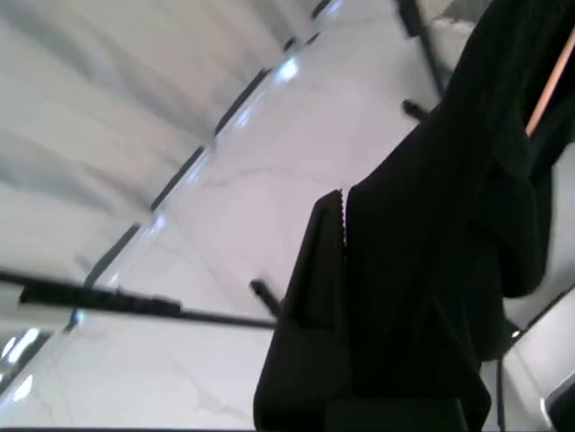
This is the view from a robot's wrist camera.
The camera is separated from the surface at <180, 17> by 4.2 feet.
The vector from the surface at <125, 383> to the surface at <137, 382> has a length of 0.2 feet.
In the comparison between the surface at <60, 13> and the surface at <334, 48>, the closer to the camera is the surface at <60, 13>.
